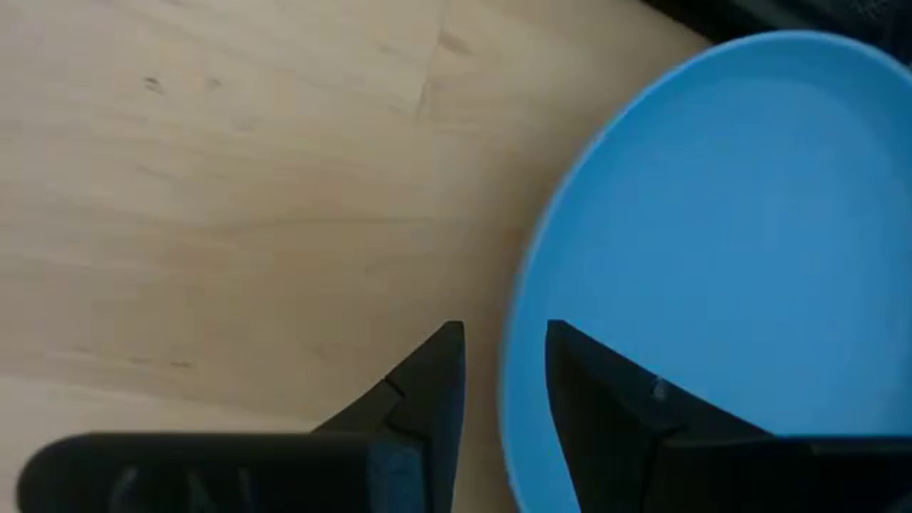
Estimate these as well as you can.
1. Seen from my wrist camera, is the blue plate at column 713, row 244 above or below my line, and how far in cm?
0.4 centimetres up
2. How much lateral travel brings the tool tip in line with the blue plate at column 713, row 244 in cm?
7.9 centimetres right
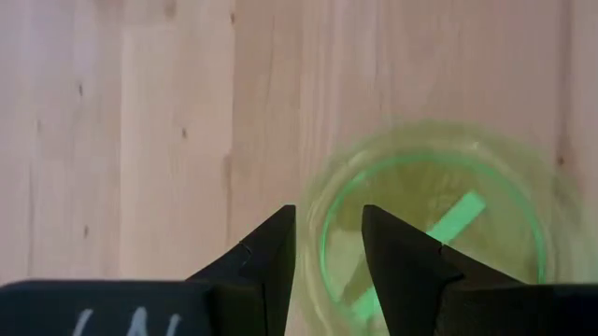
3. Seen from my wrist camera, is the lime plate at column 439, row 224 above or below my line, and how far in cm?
3.1 centimetres down
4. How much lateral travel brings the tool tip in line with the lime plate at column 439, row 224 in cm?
6.8 centimetres right
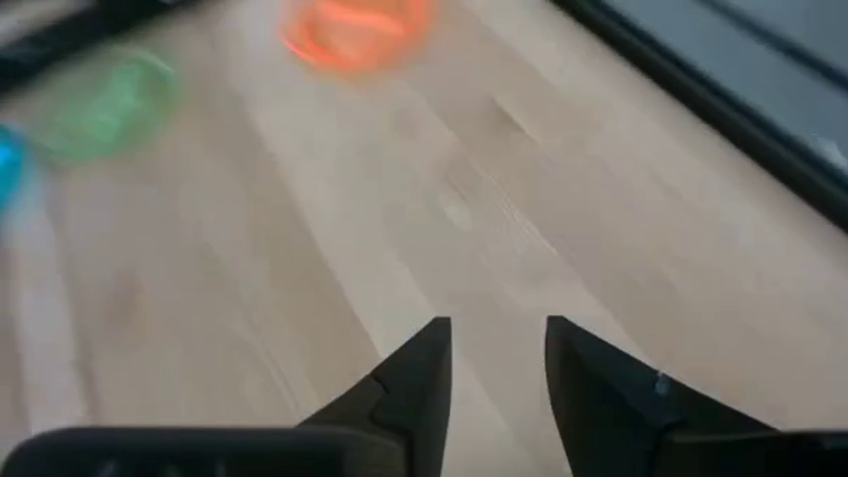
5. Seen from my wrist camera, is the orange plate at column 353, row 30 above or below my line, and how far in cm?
10.7 centimetres up
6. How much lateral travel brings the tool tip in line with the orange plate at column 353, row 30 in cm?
11.1 centimetres left
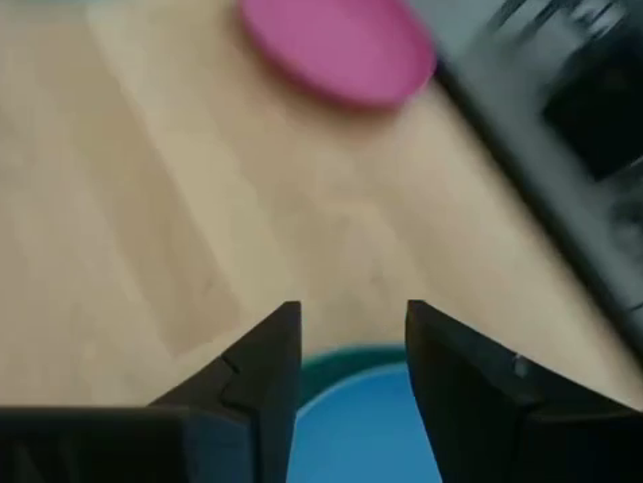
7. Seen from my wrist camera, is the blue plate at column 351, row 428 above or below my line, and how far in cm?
13.5 centimetres down
